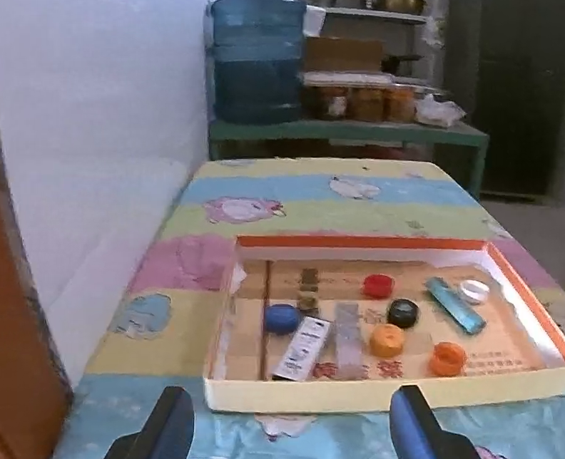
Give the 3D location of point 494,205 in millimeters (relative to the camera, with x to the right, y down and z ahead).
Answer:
(1122, -150, 2140)

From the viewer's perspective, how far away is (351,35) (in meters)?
2.257

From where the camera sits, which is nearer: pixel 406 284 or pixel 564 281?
pixel 406 284

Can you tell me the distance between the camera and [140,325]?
38.6 centimetres

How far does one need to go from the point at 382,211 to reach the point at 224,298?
1.120 feet

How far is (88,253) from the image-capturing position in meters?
0.359

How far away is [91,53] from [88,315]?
0.778 feet

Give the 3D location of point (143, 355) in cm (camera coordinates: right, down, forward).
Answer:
(-11.9, 10.4, 34.8)

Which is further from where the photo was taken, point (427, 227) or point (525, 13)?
point (525, 13)

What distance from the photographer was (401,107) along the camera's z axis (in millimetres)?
1248

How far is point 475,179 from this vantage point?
1258 millimetres

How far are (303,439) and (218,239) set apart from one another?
1.059 feet

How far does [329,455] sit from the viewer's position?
25.8cm

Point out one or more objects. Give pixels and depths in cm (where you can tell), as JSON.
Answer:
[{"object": "white packet", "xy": [301, 351], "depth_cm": 33.6}, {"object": "dark fridge", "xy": [510, 62], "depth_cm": 193.1}, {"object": "blue water jug", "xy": [259, 58]}, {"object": "shallow cardboard tray", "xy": [312, 396], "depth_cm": 28.4}, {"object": "teal tube", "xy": [456, 305], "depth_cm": 39.3}]

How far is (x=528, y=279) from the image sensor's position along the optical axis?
46.7cm

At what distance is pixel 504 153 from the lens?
2.145 m

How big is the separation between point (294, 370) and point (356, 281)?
0.532 ft

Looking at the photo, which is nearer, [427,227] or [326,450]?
[326,450]
